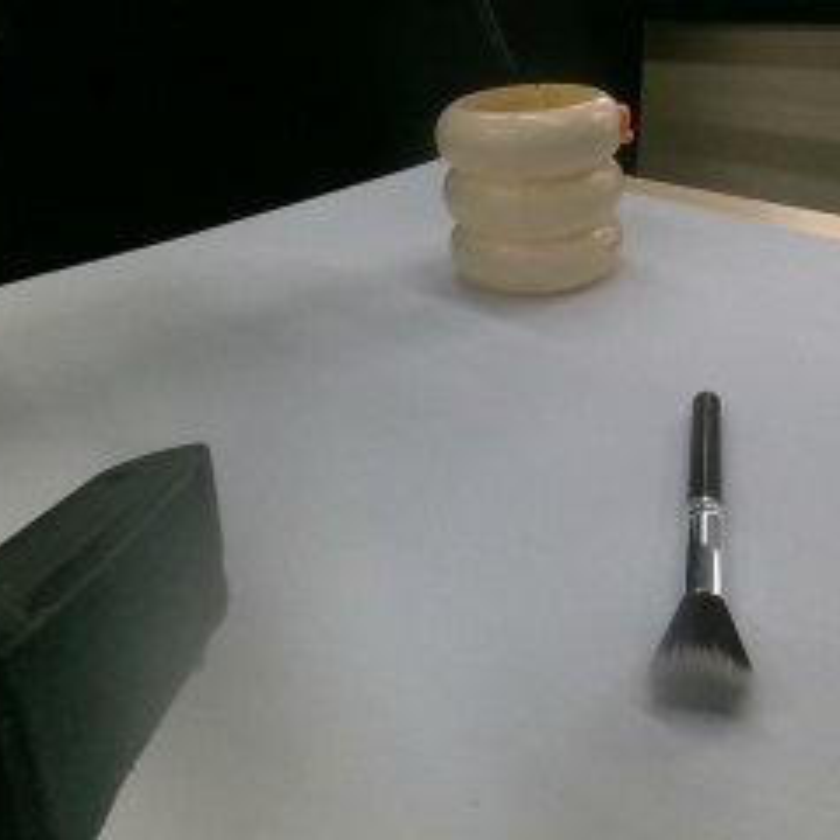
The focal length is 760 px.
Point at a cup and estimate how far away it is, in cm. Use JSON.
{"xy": [533, 190], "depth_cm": 39.4}
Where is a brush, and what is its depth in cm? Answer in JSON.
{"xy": [701, 526], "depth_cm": 24.3}
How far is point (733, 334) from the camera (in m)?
0.374
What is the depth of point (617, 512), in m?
0.267
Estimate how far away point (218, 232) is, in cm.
58.3
